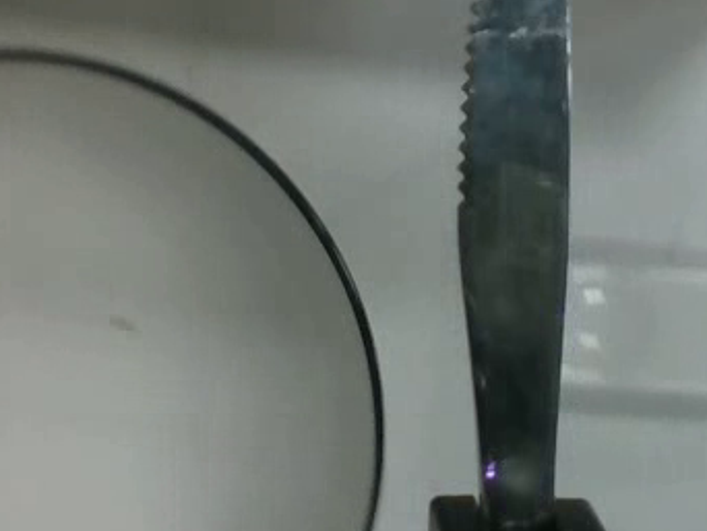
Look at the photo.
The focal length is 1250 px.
Prompt: The surface at (178, 85) — depth? Round it. Answer in a sentence.
Response: From the lens, the surface at (178, 85) is about 33 cm away.

Prompt: For this photo, is the blade at (519, 203) or the surface at (579, 7) closer to the camera? Answer in a sentence.
Response: In this photo, of the blade at (519, 203) and the surface at (579, 7), the one closer to the camera is the blade at (519, 203).

Prompt: What's the camera-distance offset of the surface at (290, 199) beyond the surface at (526, 329)? Round it. Answer in a sentence.
Response: Subtracting the depth of the surface at (526, 329) from that of the surface at (290, 199) gives 14 cm.

Prompt: Measure how far the blade at (519, 203) and the surface at (290, 199) are from each other. Round it. Answer in a sentence.
Response: distance from the blade at (519, 203) to the surface at (290, 199) is roughly 14 cm

Prompt: From this vantage point, how far off is the surface at (271, 284)? Round it. Answer in a sentence.
Response: The depth of the surface at (271, 284) is 32 cm.

Prompt: What's the range from the camera to the surface at (342, 529)? Round it. Answer in a sentence.
Response: The surface at (342, 529) is at a depth of 30 cm.

Prompt: If you measured straight from the surface at (579, 7) to the surface at (178, 85) with a ruler, what would you get? Round it. Answer in a sentence.
Response: The actual distance between the surface at (579, 7) and the surface at (178, 85) is close to 10 cm.

Prompt: The surface at (271, 284) and the surface at (526, 329): distance? Round it. Answer in a sentence.
Response: The direct distance between the surface at (271, 284) and the surface at (526, 329) works out to 15 cm.

